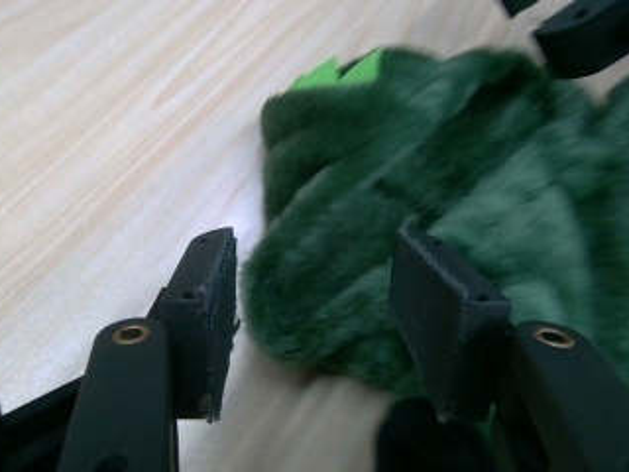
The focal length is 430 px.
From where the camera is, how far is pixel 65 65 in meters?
0.18

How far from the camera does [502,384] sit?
0.07m

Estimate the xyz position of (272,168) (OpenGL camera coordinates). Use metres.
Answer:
(-0.014, 0.022, -0.139)

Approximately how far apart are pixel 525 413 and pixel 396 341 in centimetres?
4.6

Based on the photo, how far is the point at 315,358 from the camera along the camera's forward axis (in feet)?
0.41

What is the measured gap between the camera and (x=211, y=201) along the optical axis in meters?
0.15

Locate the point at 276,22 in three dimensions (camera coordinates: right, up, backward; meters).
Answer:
(-0.019, 0.102, -0.202)

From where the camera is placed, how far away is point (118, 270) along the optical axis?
14.0 cm

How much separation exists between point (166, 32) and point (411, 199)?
14.0cm

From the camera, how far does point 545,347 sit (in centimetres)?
6.7

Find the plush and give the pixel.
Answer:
(451, 185)

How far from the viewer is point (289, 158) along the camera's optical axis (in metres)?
0.13

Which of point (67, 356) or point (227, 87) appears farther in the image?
point (227, 87)

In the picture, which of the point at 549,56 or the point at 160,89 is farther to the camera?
the point at 160,89

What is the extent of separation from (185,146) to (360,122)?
0.08 meters

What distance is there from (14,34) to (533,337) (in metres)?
0.23

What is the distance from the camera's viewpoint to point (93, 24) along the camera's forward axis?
0.19 meters
